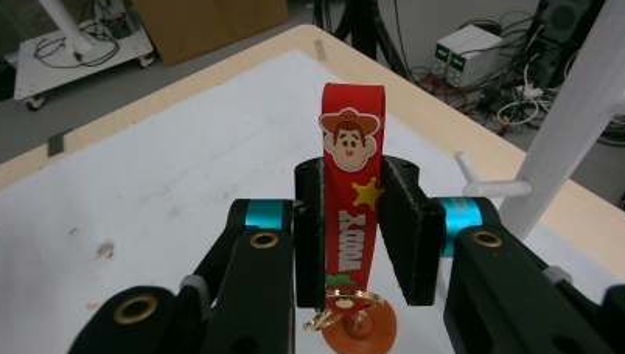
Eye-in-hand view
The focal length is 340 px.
Q: Could you tell me how far apart the point at <269, 118> and the point at <302, 44> really are, in millimetres?
A: 201 mm.
Q: Give me the depth of the point at <275, 151>. [millimetres]
A: 384 mm.
Q: Compare the depth of the point at <269, 118> and the point at <446, 73>; which is closer to the camera?
A: The point at <269, 118>.
Q: How far is the point at <302, 44> from where the picture was taken, in millimetres?
A: 554 mm.
Q: What's the depth to the point at <549, 190>, in millimetres?
A: 154 mm.
Q: How far off is the point at <62, 156> from whoever took this picture, in millimetres?
A: 451 mm.
Q: what depth is the point at <549, 300> at
[millimetres]
A: 54 mm.
Q: How far are the point at <275, 151> and the point at <549, 300> from each other, in millimetres?
A: 344 mm.
